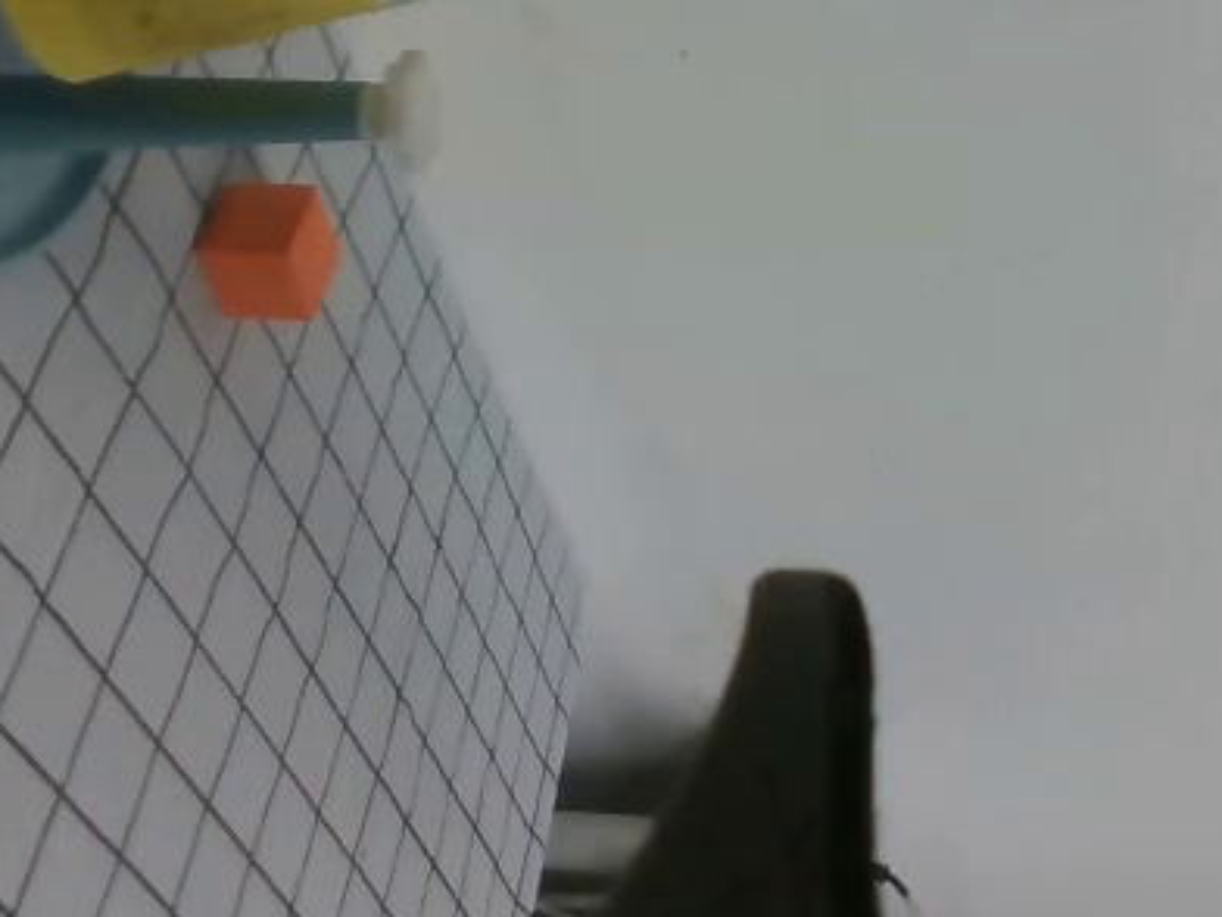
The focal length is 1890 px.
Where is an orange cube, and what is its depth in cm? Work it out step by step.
Position in the image: (266, 247)
Edges: (197, 246), (337, 255)
Apparent size = √((337 - 197)² + (255 - 246)²) = 140 px
Actual size ≈ 5.3 cm
Distance from the camera = focal length × actual size / apparent size = 1890 × 5.3 / 140 = 71.5 cm
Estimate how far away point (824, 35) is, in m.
0.81
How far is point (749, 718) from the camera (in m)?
0.10
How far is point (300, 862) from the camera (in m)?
0.80
